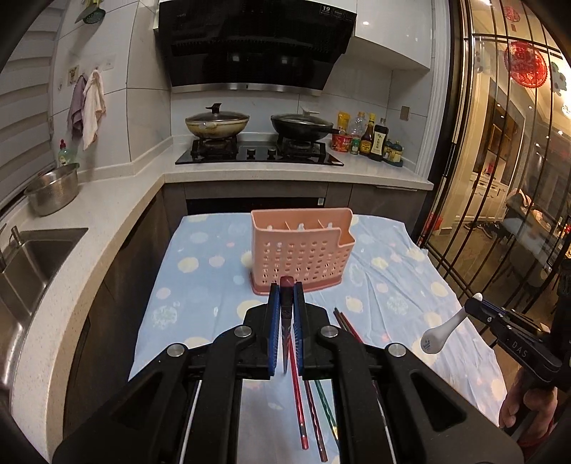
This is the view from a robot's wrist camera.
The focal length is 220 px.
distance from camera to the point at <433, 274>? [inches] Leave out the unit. 19.1
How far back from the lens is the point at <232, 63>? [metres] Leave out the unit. 0.884
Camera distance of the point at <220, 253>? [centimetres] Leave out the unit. 47.7
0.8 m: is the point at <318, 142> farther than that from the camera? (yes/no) yes
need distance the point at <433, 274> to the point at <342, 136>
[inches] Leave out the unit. 38.6
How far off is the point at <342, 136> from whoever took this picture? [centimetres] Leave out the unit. 118.8
